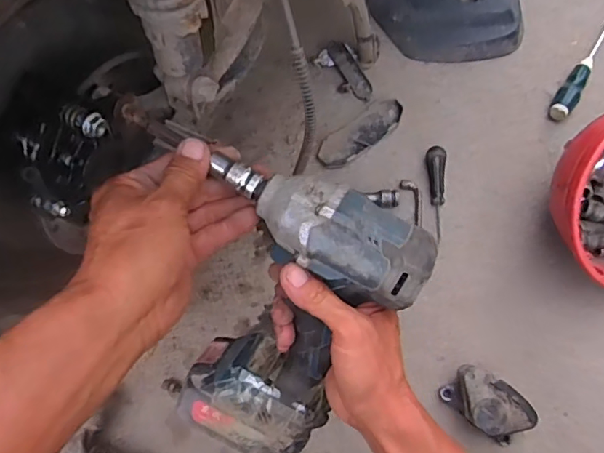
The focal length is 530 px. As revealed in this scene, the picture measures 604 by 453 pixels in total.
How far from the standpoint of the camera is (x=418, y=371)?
622 millimetres

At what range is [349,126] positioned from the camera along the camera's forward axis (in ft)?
2.377

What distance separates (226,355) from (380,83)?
45.3cm

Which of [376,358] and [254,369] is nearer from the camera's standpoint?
[376,358]

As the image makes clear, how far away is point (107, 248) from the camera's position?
31.9cm

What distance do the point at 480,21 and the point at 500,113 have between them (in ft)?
0.421

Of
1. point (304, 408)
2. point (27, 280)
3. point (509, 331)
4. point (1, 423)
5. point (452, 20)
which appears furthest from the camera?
point (452, 20)

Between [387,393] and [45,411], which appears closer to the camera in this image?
[45,411]

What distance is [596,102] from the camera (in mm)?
713

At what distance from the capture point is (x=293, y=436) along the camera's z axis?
418 millimetres

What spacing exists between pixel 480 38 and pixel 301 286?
0.529 m

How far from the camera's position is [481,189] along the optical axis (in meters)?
0.678

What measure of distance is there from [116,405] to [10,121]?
0.385 metres

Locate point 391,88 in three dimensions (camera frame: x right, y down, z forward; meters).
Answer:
(0.126, -0.190, 0.731)

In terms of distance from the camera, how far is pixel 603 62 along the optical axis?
2.380 feet

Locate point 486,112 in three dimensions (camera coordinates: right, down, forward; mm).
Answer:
(259, -159, 724)

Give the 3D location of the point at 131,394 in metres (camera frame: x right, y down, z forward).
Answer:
(-0.199, 0.200, 0.641)

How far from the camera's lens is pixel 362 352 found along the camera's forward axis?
354 mm

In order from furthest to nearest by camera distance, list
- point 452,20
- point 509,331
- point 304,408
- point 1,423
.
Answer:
point 452,20, point 509,331, point 304,408, point 1,423

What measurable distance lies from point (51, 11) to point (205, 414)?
0.320m

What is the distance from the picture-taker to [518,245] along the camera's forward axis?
0.653 m

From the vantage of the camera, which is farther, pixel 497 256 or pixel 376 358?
pixel 497 256
